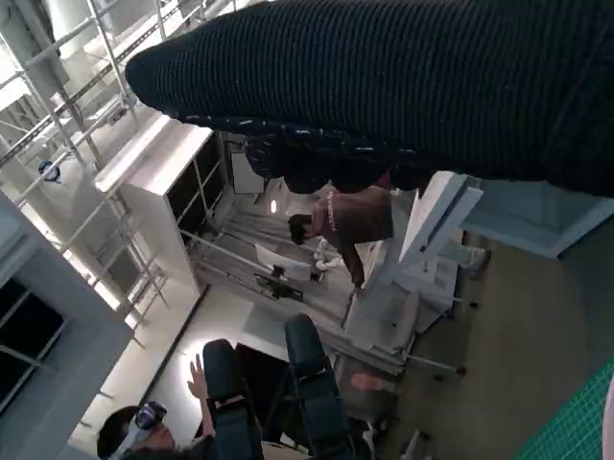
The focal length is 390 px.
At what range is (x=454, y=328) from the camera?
3.02 metres

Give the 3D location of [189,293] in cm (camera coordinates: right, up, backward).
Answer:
(-137.5, -77.0, -455.0)

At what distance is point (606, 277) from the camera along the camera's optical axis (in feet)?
4.98

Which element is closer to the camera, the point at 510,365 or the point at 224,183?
the point at 510,365

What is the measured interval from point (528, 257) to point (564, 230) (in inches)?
17.64

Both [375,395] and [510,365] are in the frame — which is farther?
[375,395]

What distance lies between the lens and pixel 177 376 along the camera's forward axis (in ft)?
13.41

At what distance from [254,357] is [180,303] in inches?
45.11

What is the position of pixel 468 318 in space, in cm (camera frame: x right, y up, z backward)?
(117.4, -65.1, -277.7)

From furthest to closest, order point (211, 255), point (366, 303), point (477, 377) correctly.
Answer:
1. point (211, 255)
2. point (366, 303)
3. point (477, 377)

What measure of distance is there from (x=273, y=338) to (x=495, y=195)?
3029 mm

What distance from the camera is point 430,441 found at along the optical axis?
262.8 cm

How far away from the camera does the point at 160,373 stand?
4096 millimetres

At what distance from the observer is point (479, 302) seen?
271.3 centimetres

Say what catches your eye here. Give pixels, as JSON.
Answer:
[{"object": "glove", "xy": [403, 86]}]

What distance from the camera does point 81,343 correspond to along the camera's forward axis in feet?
9.85

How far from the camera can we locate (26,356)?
2741 millimetres

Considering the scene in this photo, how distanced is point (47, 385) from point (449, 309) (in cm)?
318.5
